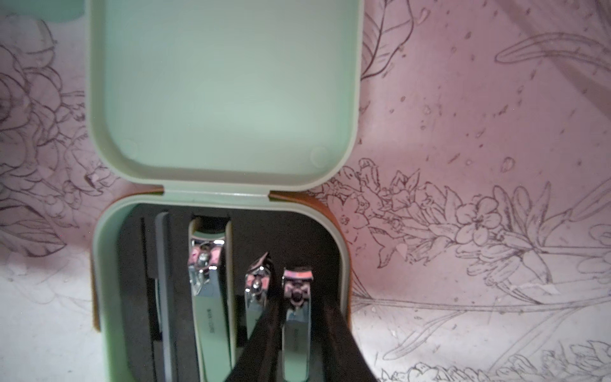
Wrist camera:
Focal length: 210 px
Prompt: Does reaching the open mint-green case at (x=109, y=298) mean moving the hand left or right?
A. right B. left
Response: B.

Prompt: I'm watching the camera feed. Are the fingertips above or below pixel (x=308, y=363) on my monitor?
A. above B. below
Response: A.

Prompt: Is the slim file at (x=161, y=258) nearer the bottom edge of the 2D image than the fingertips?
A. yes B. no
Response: B.

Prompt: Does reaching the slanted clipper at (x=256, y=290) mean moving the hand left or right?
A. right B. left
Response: B.

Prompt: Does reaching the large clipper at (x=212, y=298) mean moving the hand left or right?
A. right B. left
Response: B.

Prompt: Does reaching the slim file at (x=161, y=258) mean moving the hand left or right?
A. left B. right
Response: A.

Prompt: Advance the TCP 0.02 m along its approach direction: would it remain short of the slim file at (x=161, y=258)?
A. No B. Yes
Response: A.

